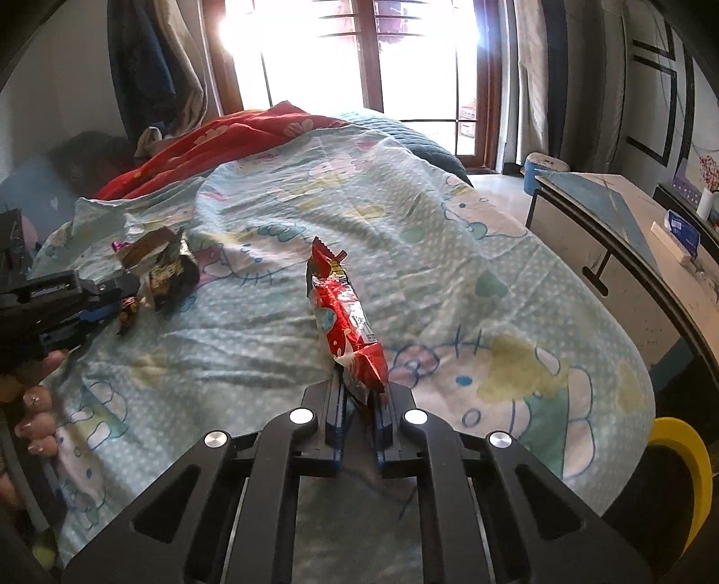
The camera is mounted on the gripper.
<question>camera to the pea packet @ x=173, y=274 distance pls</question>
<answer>17.0cm</answer>
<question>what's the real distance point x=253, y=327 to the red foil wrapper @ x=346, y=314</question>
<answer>6.4cm</answer>
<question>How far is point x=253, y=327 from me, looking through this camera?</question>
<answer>15.0cm</answer>
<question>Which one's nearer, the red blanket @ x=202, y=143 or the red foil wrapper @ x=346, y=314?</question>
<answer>the red foil wrapper</answer>
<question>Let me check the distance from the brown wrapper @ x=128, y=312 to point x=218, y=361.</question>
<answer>10.6cm</answer>
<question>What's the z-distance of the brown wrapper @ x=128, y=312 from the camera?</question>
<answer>15.7cm</answer>
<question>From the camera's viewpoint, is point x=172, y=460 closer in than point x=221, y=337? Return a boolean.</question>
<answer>true</answer>
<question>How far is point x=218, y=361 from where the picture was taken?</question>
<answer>13.2cm</answer>
